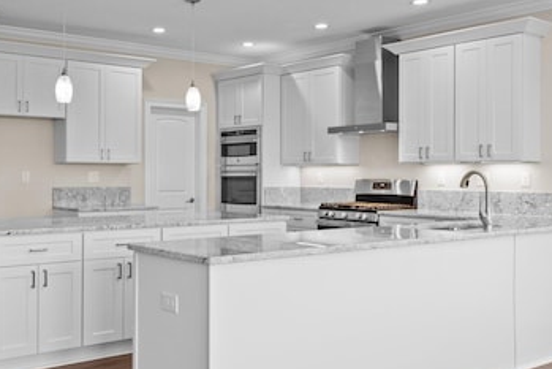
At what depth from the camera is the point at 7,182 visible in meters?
6.16

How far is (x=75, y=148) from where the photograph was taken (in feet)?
20.9

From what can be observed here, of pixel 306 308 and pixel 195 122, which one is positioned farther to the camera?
pixel 195 122

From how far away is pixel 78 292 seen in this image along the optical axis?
405 centimetres

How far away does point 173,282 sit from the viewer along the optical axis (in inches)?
111

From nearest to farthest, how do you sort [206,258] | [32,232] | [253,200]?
1. [206,258]
2. [32,232]
3. [253,200]

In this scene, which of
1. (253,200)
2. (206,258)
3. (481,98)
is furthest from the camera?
(253,200)

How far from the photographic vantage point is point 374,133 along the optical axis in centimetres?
688

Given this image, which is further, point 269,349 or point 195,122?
point 195,122

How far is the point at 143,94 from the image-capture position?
7300 mm

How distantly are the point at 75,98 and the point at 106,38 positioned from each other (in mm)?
855

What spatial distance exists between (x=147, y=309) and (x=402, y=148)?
3.86 m

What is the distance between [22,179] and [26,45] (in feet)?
4.37

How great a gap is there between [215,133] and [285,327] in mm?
5320

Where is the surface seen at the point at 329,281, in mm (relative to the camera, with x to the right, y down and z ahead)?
(243, 448, 3092)

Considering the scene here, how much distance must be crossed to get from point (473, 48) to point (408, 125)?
2.95 ft

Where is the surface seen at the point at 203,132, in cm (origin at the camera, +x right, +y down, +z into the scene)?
(-89, -64, 788)

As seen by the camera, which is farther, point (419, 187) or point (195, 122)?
point (195, 122)

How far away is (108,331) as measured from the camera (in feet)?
13.8

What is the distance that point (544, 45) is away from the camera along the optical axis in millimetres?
5631

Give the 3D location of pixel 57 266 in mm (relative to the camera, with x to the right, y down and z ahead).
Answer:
(-1360, 515, 3944)

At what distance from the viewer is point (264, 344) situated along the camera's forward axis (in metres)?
2.83

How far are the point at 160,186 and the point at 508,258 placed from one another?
430cm
